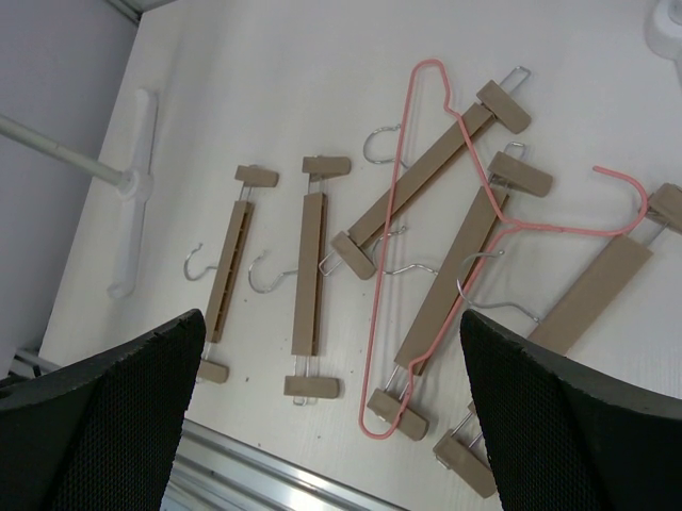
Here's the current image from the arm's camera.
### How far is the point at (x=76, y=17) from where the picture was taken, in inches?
31.7 inches

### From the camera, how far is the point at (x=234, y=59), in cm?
65.8 centimeters

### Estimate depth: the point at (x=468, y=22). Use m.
0.462 meters

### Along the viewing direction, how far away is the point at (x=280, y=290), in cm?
50.1 centimeters

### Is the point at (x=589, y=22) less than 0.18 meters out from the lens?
no

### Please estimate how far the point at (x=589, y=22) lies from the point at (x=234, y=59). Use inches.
19.4 inches

